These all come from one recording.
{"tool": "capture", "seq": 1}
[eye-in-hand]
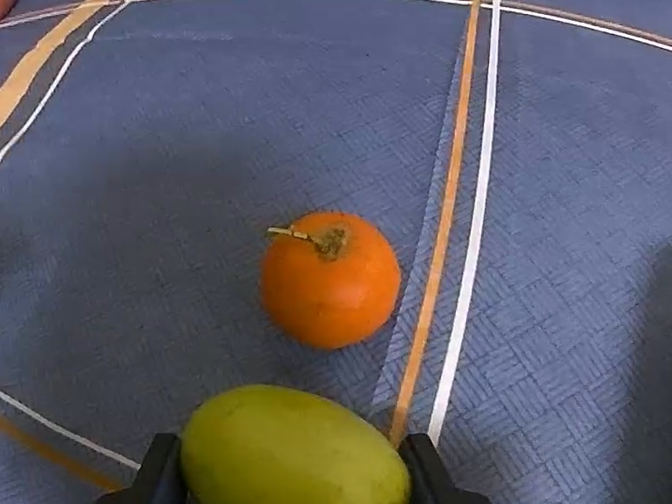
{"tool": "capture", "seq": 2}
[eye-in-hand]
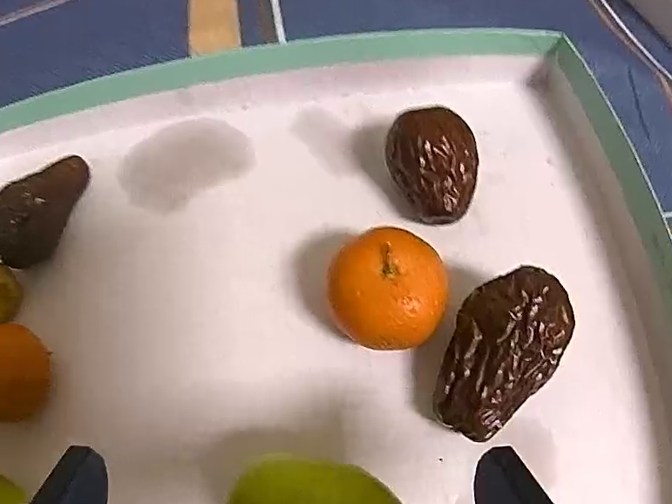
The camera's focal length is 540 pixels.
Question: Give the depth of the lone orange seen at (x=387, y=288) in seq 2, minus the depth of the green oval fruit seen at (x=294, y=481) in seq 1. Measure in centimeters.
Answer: 6.0 cm

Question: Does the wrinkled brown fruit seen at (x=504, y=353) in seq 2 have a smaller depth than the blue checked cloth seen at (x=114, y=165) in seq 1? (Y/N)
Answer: Y

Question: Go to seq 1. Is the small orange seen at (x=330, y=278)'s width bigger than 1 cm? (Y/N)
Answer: Y

